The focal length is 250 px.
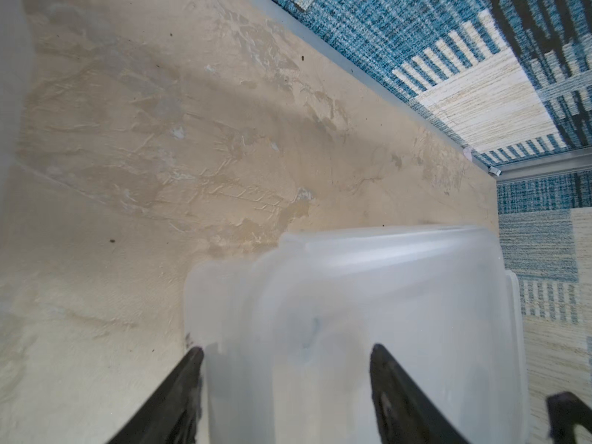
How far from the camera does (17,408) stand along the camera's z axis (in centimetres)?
10.7

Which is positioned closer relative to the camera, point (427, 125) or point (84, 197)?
point (84, 197)

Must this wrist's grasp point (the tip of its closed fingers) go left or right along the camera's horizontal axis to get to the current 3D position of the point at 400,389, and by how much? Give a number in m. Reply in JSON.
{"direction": "right", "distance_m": 0.033}

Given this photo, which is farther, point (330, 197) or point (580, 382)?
point (580, 382)

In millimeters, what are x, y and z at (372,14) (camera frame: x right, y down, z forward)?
(79, -201, 254)

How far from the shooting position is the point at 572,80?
1.079 feet

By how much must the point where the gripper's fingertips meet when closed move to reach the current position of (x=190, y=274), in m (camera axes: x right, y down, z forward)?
(-0.062, -0.018, 0.056)

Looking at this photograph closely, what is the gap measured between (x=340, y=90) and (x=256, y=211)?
16.4 centimetres

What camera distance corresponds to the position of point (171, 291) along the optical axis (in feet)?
0.48

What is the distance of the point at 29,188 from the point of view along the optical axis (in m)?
0.11

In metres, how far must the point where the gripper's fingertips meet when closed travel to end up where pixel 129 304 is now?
0.10

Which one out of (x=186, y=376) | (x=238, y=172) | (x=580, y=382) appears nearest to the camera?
(x=186, y=376)

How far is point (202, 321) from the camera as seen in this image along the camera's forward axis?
0.16 m

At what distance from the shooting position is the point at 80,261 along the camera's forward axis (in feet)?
0.40

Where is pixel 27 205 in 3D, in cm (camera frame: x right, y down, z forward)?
(-12.6, -0.7, 11.2)

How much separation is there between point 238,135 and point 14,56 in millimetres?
115

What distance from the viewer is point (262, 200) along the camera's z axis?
0.18 m

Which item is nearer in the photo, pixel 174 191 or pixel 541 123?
pixel 174 191

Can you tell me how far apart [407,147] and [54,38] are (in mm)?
346

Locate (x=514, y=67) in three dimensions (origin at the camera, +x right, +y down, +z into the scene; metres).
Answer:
(0.274, -0.181, 0.317)

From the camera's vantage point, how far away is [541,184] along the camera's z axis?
537 millimetres

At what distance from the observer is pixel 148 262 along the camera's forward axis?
13.9 centimetres

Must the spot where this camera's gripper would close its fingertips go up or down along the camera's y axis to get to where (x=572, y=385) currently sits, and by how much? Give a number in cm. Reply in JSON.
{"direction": "down", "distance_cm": 22.7}

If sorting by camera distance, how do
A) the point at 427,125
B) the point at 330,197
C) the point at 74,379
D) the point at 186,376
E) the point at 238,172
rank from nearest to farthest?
1. the point at 186,376
2. the point at 74,379
3. the point at 238,172
4. the point at 330,197
5. the point at 427,125

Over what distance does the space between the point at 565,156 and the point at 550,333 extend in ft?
1.06

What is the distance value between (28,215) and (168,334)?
0.285 feet

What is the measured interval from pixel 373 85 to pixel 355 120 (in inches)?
2.83
